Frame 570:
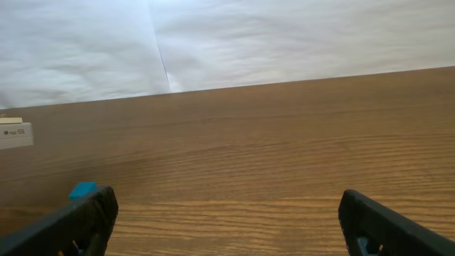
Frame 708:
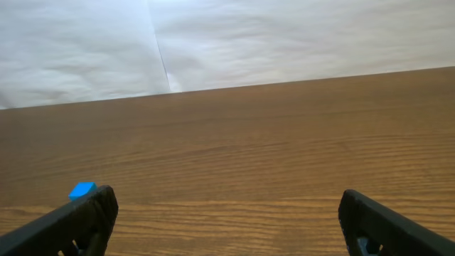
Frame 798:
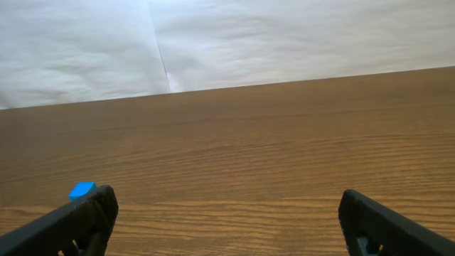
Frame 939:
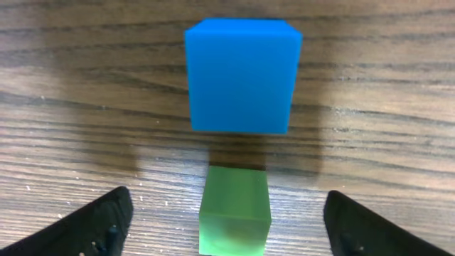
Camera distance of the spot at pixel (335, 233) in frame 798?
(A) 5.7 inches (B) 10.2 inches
B
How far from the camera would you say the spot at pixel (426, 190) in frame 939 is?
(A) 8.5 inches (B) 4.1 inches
B
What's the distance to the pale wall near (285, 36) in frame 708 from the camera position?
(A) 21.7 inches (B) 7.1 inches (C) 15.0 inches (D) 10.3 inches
A
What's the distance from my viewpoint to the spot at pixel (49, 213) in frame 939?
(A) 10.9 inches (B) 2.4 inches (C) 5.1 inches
C
